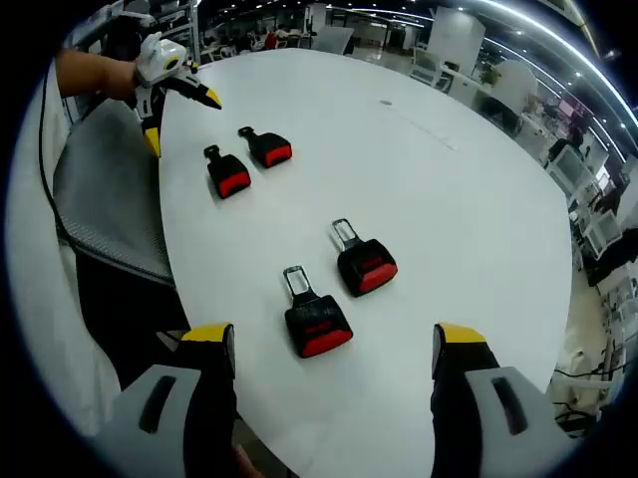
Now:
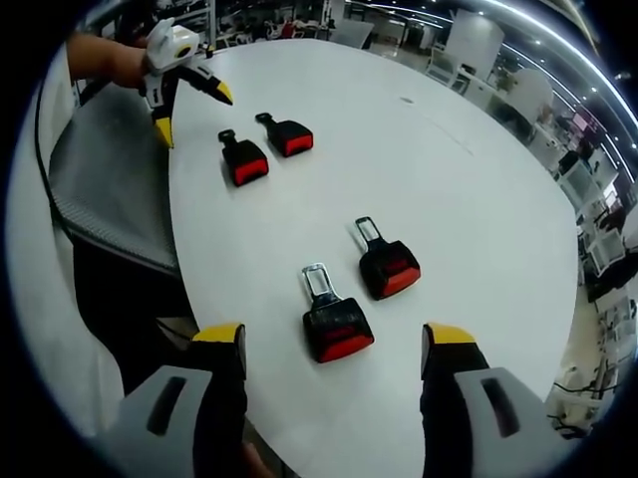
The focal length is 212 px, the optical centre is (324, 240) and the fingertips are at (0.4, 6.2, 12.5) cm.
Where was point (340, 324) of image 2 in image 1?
[318, 319]
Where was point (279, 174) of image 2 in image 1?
[261, 185]
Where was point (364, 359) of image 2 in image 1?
[347, 354]
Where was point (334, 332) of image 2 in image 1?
[312, 328]
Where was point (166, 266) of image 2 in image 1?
[161, 276]
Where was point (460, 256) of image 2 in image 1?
[440, 252]
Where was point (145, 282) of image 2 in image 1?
[142, 291]
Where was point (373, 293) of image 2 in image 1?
[352, 290]
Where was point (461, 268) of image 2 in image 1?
[441, 263]
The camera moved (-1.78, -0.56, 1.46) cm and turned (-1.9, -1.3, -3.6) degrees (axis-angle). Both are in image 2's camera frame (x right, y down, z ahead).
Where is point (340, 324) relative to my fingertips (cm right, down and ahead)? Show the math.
Match in image 1: (318, 319)
Lens distortion: small
Without the rotation = (318, 319) rotated by (1.9, 1.3, 3.6) degrees = (318, 311)
Disparity in x = 318 − 340 = -22 px
Pixels from centre = 318 − 324 = -6 px
Depth = (focal length × move right − pixels from centre × move ahead) / disparity = (212 × (-1.78) − (-6) × 1.46) / (-22) = (-377.36 − (-8.76)) / (-22) = -368.6 / (-22) = 16.8 cm
Right of the camera ≈ 1.3 cm
Down from the camera ≈ 7.0 cm
From the fingertips = (right, down, depth) − fingertips = (1.3, 7.0, 16.8) − (0.4, 6.2, 12.5) = (0.9, 0.8, 4.3) cm
If I closed now, would that point be between the fingertips? no
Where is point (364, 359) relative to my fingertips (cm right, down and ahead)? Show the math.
Match in image 1: (347, 354)
Lens distortion: too large to triangulate
Depth ≈ 17.0 cm
Right of the camera ≈ 3.6 cm
Down from the camera ≈ 11.0 cm
From the fingertips = (right, down, depth) − fingertips = (3.6, 11.0, 17.0) − (0.4, 6.2, 12.5) = (3.2, 4.8, 4.5) cm
If I closed now, would that point be between the fingertips? no
